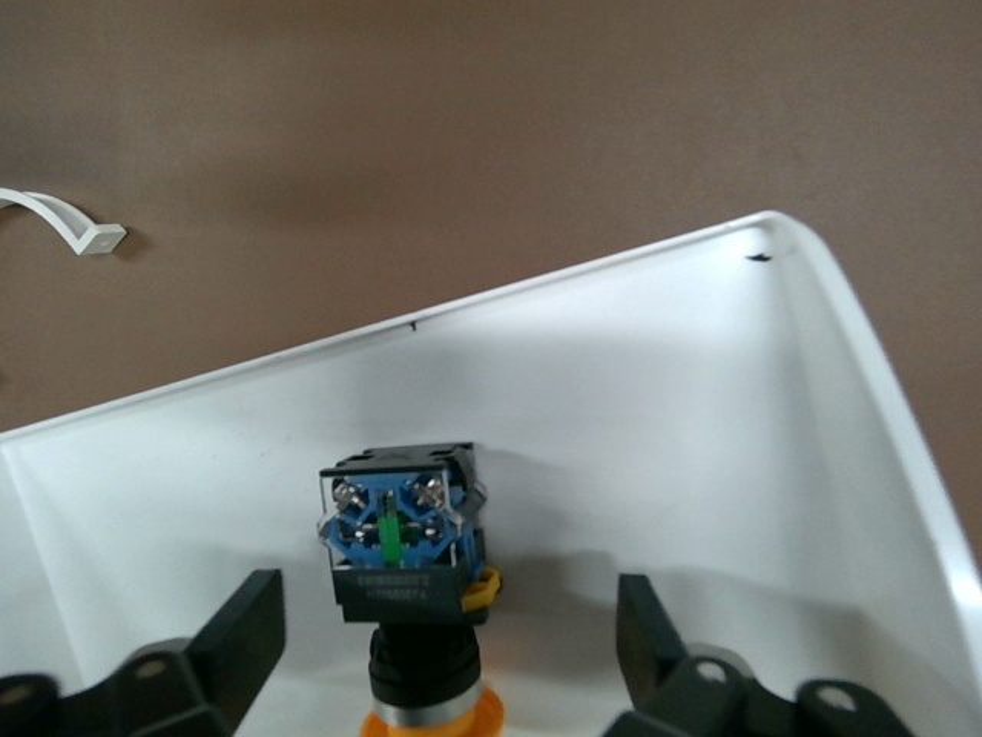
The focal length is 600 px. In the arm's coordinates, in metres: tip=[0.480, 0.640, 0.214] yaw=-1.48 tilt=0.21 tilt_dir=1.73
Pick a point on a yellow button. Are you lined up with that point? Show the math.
Yellow button: pixel (401, 553)
Spot straight below the gripper: (455, 587)
Offset right in the picture ≈ -0.012 m
Offset up in the picture ≈ 0.012 m
Picture right, in the arm's axes = (cos(yaw), sin(yaw)) = (cos(-1.48), sin(-1.48)) = (0.091, -0.996)
Picture up, in the arm's axes = (-sin(yaw), cos(yaw)) = (0.996, 0.091)
Move = offset right × picture right + offset up × picture up = -0.012 × (0.091, -0.996) + 0.012 × (0.996, 0.091) = (0.011, 0.013) m
Target = tip + move = (0.480, 0.640) + (0.011, 0.013) = (0.491, 0.653) m
Length of the move = √(0.011² + 0.013²) = 0.017 m
Lined up (within 0.02 m)? 0.017 < 0.02, so yes
